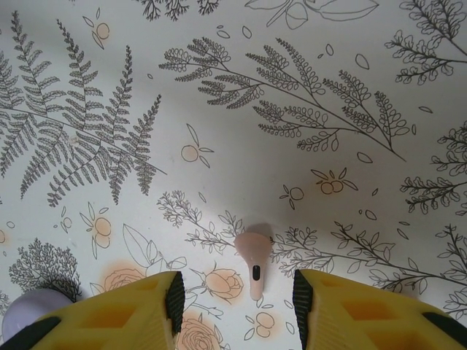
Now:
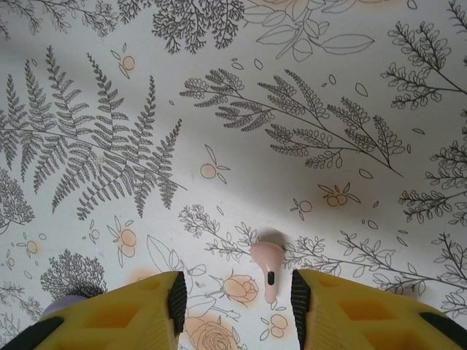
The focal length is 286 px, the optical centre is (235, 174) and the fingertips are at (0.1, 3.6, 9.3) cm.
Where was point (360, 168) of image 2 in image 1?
[359, 151]
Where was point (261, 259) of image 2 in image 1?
[246, 252]
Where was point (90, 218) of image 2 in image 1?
[61, 205]
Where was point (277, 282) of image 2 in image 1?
[264, 277]
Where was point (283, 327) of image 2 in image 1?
[269, 326]
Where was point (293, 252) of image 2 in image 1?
[282, 245]
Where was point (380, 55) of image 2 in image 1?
[385, 21]
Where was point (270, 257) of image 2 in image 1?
[256, 249]
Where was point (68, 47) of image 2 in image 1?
[36, 13]
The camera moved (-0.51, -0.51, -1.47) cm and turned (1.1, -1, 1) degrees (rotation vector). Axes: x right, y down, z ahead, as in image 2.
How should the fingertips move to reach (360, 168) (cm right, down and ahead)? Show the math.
Match in image 1: (359, 151)
Lens distortion: small
Without the rotation = (359, 151) rotated by (-1.1, 1, -1) degrees = (364, 154)
Shift in y = 154 − 168 = -14 px
Pixels from centre = 154 − 174 = -20 px
Depth = (focal length × move down − pixels from centre × move ahead) ÷ shift = (286 × (-0.51) − (-20) × (-1.47)) ÷ (-14) = (-145.86 − 29.4) ÷ (-14) = -175.26 ÷ (-14) = 12.5 cm
Right of the camera = (x − centre x) × depth ÷ focal length = (360 − 235) × 12.5 ÷ 286 = 5.5 cm
Down from the camera = (y − centre y) × depth ÷ focal length = (168 − 174) × 12.5 ÷ 286 = -0.3 cm
Offset = (right, down, depth) − fingertips = (5.5, -0.3, 12.5) − (0.1, 3.6, 9.3) = (5.4, -3.9, 3.2) cm
Would the fingertips close on that exact spot? no
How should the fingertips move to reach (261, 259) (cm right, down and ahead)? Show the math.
Match in image 1: (246, 252)
Lens distortion: small
Without the rotation = (246, 252) rotated by (-1.1, 1, -1) degrees = (252, 258)
Shift in x = 252 − 261 = -9 px, too small to triangulate
Estimated depth ≈ 13.4 cm
Right of the camera = (x − centre x) × depth ÷ focal length = (261 − 235) × 13.4 ÷ 286 = 1.2 cm
Down from the camera = (y − centre y) × depth ÷ focal length = (259 − 174) × 13.4 ÷ 286 = 4.0 cm
Offset = (right, down, depth) − fingertips = (1.2, 4.0, 13.4) − (0.1, 3.6, 9.3) = (1.1, 0.4, 4.1) cm
Would the fingertips close on that exact spot? no
